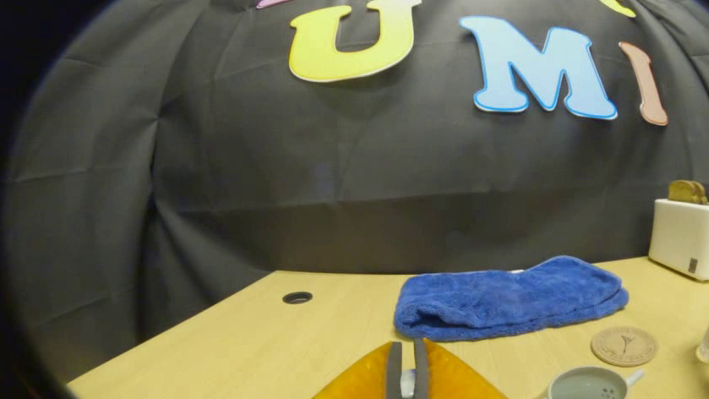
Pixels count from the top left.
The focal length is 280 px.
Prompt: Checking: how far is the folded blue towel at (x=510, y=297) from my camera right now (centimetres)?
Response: 31.9 centimetres.

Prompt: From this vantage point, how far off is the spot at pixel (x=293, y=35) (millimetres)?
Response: 590 millimetres.

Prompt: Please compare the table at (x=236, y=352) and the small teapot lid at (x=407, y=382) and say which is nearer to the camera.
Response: The small teapot lid.

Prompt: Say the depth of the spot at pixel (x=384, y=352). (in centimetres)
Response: 11.1 centimetres.

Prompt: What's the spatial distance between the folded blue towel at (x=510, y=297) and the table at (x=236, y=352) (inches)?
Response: 15.7 inches.

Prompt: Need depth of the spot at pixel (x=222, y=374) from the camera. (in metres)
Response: 0.227 metres.

